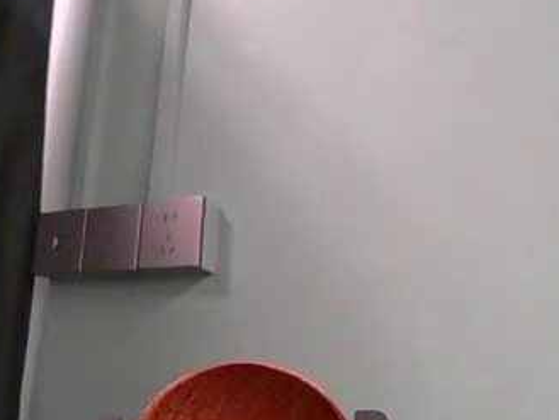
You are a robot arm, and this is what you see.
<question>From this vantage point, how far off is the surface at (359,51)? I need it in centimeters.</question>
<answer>approx. 78.3 cm</answer>
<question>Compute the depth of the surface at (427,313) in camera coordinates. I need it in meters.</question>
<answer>approx. 0.682 m</answer>
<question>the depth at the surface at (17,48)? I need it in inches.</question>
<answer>approx. 37.5 in</answer>
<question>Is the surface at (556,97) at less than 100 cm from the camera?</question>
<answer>yes</answer>
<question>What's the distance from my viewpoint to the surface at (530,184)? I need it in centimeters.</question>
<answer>approx. 67.4 cm</answer>
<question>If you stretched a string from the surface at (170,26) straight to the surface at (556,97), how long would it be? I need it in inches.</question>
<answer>approx. 19.6 in</answer>
